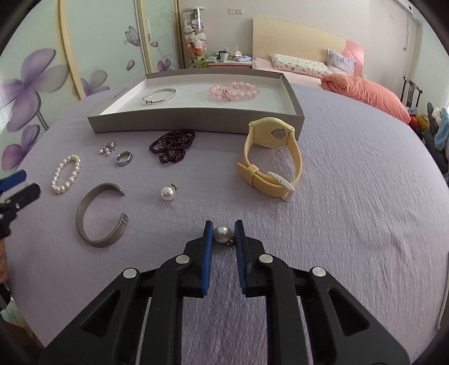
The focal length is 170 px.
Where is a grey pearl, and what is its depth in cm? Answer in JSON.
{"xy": [222, 233], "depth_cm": 11.7}
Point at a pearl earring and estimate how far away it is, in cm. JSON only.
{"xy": [167, 191], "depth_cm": 14.1}
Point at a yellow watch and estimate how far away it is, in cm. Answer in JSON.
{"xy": [268, 132], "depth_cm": 16.4}
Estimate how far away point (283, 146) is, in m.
0.172
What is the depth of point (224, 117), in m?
0.186
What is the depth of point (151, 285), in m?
0.061
